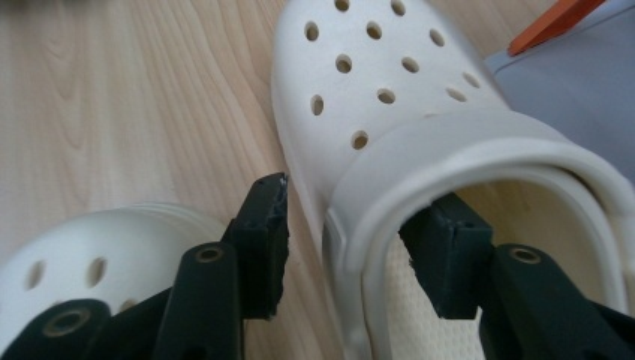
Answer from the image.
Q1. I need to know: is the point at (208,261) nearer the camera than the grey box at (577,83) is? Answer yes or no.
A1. Yes

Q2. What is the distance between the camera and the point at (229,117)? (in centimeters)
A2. 20.3cm

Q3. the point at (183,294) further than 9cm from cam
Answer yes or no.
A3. No

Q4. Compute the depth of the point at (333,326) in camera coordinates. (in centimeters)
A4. 16.1cm

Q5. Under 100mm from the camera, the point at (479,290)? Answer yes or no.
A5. Yes

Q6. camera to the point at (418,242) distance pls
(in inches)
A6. 3.4in

